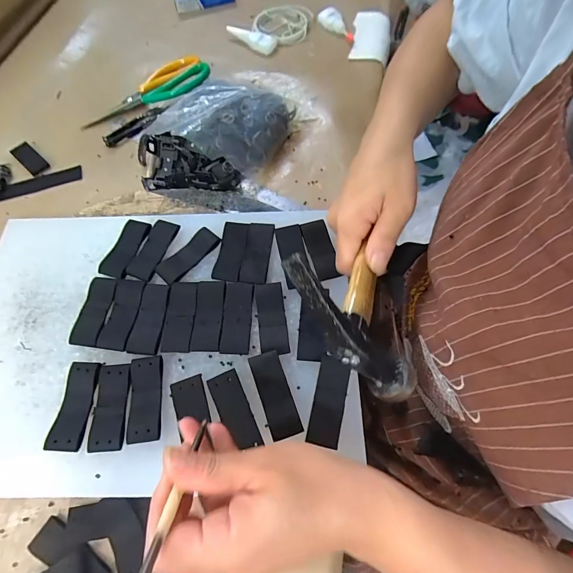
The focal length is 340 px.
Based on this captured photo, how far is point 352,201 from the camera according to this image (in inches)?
10.61

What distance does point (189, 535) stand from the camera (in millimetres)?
160

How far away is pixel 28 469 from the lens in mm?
260

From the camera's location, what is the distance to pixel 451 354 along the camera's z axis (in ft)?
0.773

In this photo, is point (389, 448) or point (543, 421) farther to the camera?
point (389, 448)

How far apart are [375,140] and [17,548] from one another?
0.446 meters

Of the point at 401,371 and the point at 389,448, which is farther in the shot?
the point at 389,448

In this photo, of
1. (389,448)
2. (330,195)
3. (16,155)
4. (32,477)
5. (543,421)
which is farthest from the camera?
(16,155)

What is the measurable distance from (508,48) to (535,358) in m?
0.241

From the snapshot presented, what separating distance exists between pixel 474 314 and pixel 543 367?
0.151ft

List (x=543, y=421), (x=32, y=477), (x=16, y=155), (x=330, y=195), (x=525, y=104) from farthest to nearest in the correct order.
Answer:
(x=16, y=155)
(x=330, y=195)
(x=32, y=477)
(x=525, y=104)
(x=543, y=421)

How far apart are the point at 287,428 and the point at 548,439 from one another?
0.163m

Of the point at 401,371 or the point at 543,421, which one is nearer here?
the point at 543,421

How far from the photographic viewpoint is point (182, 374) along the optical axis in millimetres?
285

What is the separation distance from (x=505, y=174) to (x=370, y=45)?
1.435 feet

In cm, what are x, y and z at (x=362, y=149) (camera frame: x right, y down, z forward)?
(6.7, -11.9, 29.3)

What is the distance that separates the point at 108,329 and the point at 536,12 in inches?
16.00

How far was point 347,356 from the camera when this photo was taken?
227mm

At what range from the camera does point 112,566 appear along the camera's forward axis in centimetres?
25.9

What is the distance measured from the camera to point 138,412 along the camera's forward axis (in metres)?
0.268

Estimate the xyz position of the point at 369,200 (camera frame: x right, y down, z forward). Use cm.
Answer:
(6.5, -6.8, 26.3)

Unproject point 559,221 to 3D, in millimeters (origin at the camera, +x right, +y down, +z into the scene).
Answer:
(143, -34, 176)

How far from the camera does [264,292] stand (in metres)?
0.309
